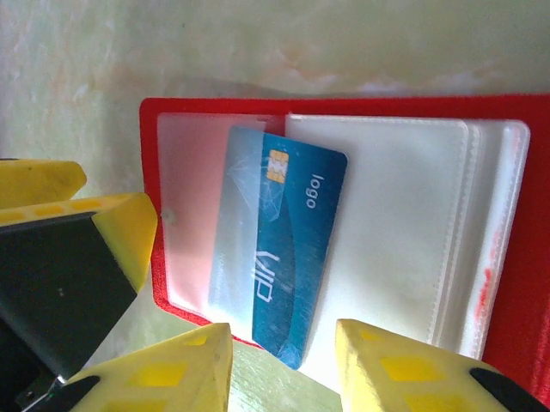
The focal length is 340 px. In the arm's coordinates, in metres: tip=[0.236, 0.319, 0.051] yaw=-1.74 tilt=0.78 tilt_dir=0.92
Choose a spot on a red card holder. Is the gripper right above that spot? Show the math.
Red card holder: pixel (507, 283)
Where the gripper would land: (340, 304)
Error right in the image ~ 0.047 m
Error up in the image ~ 0.016 m
Image right, in the arm's axes = (cos(yaw), sin(yaw)) = (cos(-1.74), sin(-1.74)) = (-0.168, -0.986)
Image up, in the arm's axes = (-sin(yaw), cos(yaw)) = (0.986, -0.168)
Move = error right * image right + error up * image up = 0.047 * (-0.168, -0.986) + 0.016 * (0.986, -0.168) = (0.008, -0.049) m
New position = tip + move = (0.236, 0.319) + (0.008, -0.049) = (0.244, 0.270) m
Distance to move = sqrt(0.008**2 + (-0.049)**2) = 0.050 m
Lined up (within 0.02 m)? 0.050 >= 0.02, so no
